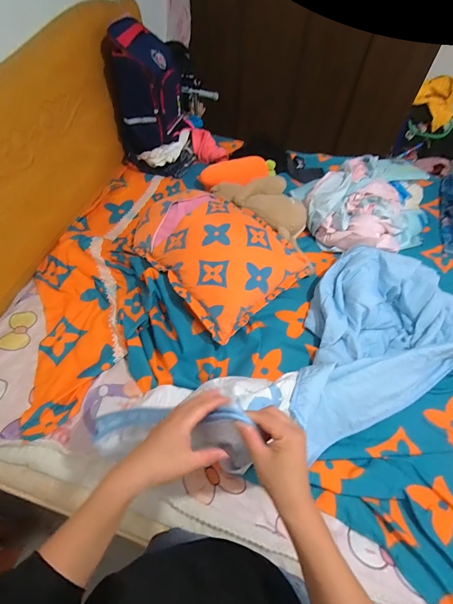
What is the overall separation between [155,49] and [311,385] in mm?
1529

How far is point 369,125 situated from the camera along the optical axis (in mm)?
2175

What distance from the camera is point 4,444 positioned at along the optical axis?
0.824 meters

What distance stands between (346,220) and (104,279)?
3.205 ft

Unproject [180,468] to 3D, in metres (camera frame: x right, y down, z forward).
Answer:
(-0.054, 0.198, 0.358)

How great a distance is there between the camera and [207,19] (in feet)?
6.441

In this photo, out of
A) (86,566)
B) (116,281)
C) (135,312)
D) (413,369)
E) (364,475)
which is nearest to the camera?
(86,566)

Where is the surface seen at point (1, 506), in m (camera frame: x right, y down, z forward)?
(-0.757, 0.689, 1.007)

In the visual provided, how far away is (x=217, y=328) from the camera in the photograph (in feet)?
3.154

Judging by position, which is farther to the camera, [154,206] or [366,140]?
[366,140]

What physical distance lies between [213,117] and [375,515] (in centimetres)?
266.1

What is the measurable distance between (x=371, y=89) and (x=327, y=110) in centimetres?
31.0

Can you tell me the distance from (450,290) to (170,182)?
1.322 meters

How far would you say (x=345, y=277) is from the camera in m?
1.074

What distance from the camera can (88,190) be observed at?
1381mm

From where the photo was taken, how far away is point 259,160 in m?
1.361

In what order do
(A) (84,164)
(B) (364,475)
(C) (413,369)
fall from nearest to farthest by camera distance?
(B) (364,475) < (C) (413,369) < (A) (84,164)

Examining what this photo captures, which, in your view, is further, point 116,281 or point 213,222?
point 116,281

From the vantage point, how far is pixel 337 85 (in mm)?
2143

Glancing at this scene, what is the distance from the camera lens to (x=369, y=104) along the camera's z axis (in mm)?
2110

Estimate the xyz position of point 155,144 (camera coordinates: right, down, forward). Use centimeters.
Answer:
(-35.1, -77.9, 148.3)

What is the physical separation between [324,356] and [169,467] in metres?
0.734
